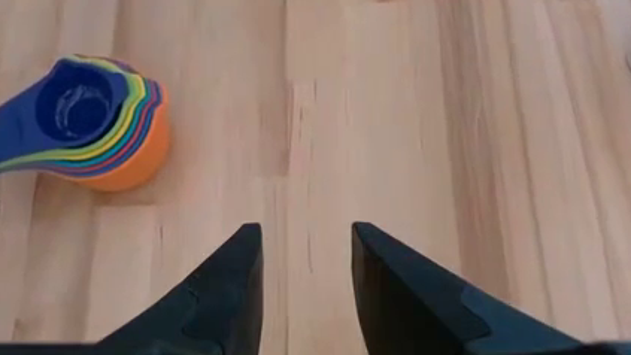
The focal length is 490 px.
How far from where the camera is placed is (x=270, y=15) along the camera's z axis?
373 mm

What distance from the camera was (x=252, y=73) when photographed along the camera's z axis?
14.15 inches

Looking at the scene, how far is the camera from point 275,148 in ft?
1.13

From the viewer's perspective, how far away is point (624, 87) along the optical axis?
0.36 metres

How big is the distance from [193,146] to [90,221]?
90mm

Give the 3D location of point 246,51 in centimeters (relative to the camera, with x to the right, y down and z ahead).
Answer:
(-5.3, -9.7, 36.4)

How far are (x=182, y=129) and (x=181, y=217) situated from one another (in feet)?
0.21

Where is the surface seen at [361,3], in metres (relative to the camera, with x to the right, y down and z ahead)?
(0.035, -0.135, 0.377)

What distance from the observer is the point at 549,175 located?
0.34m

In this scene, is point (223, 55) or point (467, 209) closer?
point (467, 209)

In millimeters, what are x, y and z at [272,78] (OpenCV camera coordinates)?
(-33, -74, 359)

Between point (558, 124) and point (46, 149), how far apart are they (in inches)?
13.23

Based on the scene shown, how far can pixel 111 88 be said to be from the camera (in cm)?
27.8

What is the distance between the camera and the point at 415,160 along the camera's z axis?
0.34 m

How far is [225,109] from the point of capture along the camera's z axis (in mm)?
352

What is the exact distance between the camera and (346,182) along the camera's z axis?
0.34 metres

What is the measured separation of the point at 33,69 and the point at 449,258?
341 millimetres

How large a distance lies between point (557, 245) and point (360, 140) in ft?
0.47

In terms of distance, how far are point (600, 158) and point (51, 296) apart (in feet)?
1.26

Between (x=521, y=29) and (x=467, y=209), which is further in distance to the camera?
(x=521, y=29)
